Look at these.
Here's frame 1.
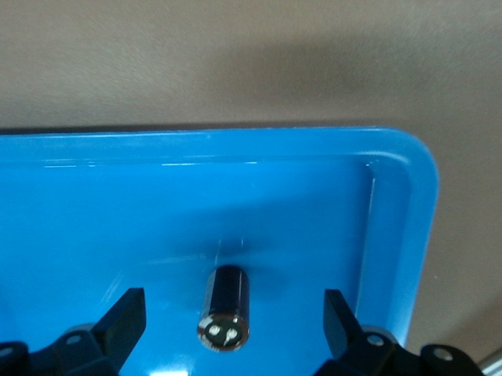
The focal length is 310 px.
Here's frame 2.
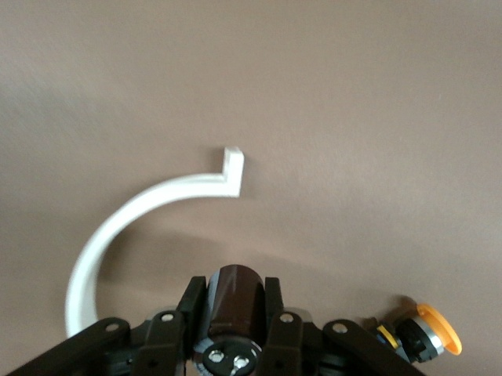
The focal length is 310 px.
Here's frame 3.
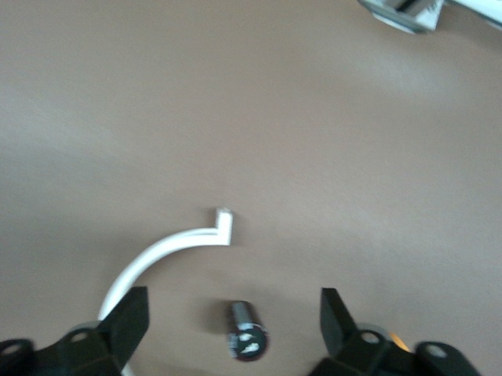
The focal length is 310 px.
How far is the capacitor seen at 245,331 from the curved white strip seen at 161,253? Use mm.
83
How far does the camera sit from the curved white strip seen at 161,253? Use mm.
226
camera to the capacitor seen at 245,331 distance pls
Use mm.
212
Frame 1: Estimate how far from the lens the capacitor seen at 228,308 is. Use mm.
175
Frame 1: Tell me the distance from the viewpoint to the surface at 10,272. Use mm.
213
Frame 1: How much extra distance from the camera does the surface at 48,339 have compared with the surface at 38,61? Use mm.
69
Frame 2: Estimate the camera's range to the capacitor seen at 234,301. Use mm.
123
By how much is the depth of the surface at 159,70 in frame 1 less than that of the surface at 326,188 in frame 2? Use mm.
43
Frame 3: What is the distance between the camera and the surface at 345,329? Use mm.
115
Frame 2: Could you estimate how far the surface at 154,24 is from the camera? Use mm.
179
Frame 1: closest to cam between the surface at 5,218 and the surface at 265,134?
surface at 265,134
